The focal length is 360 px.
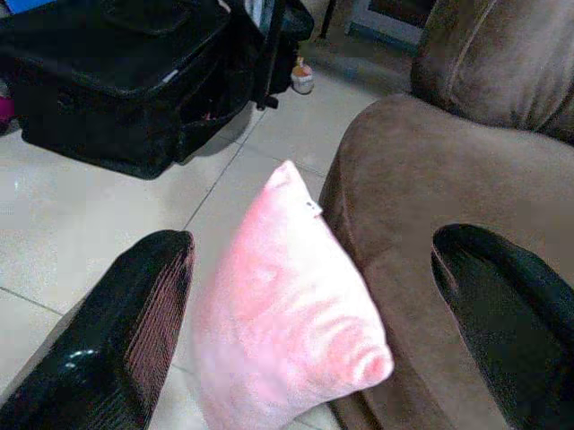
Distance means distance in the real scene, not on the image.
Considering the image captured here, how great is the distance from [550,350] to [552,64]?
609 millimetres

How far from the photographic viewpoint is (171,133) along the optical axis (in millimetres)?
813

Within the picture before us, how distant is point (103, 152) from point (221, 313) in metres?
0.59

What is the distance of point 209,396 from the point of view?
0.47 m

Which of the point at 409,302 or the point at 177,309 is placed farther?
the point at 409,302

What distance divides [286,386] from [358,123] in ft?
1.22

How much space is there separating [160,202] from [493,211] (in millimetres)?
674

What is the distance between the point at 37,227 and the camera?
2.435ft

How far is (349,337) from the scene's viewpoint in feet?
1.07

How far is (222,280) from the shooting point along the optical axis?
16.92 inches

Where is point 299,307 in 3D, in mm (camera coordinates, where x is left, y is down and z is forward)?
(-12, 95, 356)

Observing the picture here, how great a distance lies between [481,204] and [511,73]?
24.0 centimetres

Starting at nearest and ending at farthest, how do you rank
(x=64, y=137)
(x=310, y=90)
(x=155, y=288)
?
1. (x=155, y=288)
2. (x=64, y=137)
3. (x=310, y=90)

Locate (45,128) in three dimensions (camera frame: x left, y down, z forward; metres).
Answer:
(0.548, -0.189, 0.814)

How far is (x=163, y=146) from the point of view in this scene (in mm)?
826

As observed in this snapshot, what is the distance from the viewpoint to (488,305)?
7.8 cm

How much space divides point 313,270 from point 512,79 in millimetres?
417

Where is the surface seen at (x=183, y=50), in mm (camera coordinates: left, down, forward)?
(231, -359, 801)

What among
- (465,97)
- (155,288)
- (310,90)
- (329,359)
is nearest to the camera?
(155,288)

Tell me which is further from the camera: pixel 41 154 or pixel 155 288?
pixel 41 154

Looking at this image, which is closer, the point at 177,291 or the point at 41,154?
the point at 177,291

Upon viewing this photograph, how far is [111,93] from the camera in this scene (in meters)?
0.67

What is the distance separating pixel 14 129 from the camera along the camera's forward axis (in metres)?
0.89
